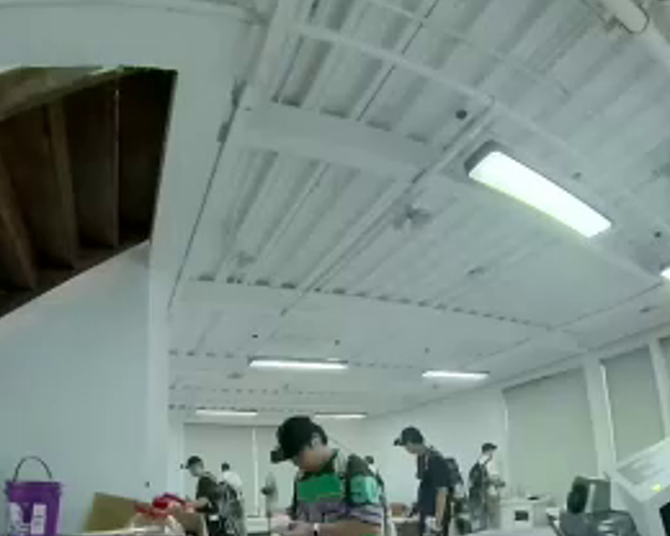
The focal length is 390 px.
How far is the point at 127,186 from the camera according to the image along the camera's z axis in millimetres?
1969

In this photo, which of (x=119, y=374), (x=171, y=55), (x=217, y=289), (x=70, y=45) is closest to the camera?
(x=70, y=45)

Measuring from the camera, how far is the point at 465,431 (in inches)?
196.88

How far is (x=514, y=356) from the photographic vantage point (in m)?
5.132

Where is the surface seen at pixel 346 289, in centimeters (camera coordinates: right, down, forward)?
(10.3, 19.0, 364.9)

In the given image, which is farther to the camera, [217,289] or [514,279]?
[514,279]

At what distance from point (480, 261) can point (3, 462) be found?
3.650 meters

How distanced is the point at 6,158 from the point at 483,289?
3775mm

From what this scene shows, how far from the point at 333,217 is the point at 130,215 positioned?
1.294m

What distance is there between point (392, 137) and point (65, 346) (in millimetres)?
2056

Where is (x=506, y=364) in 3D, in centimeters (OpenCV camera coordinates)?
(223.9, 110.3, 521.5)

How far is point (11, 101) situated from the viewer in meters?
0.979

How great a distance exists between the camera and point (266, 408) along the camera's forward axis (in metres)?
4.350

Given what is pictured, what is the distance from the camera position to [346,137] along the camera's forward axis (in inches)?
77.98

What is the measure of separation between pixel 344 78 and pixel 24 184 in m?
1.456

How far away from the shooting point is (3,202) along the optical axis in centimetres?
122.8

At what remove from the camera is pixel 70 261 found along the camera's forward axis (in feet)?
6.266

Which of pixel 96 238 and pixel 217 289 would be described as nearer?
pixel 96 238

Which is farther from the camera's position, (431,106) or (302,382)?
(302,382)

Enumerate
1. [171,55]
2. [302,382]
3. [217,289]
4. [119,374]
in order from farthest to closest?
1. [302,382]
2. [217,289]
3. [119,374]
4. [171,55]

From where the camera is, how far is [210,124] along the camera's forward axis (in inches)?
62.88

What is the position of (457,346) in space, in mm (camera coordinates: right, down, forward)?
(1475, 865, 4904)

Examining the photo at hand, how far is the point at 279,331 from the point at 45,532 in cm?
333.6
